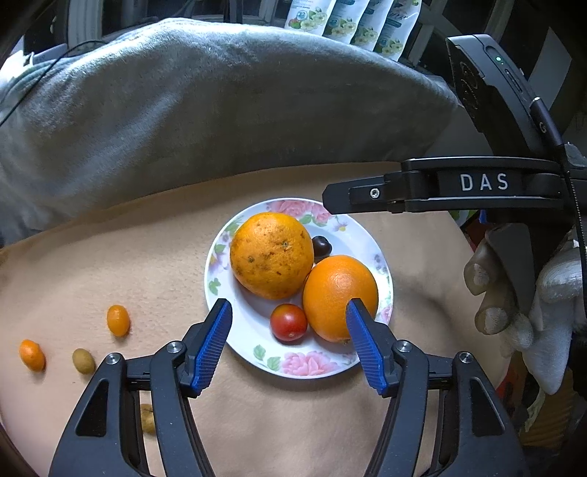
Q: The tomato located at column 289, row 322 to pixel column 425, row 285, how far? Round it.
A: Between the tomato located at column 289, row 322 and pixel column 425, row 285, the distance is 20 centimeters.
Q: does the tomato located at column 289, row 322 sit further than 30 centimeters away from the lens
A: No.
Q: I wonder if pixel column 234, row 304 is further away from the camera than pixel column 210, row 214.
A: No.
Q: For this image, determine the depth of pixel column 290, row 156. Round it.
A: The distance between the lens and pixel column 290, row 156 is 28 centimeters.
Q: Can you tell how far pixel column 350, row 208 is from the camera? Round it.
A: As far as I can tell, pixel column 350, row 208 is 12 centimeters from the camera.
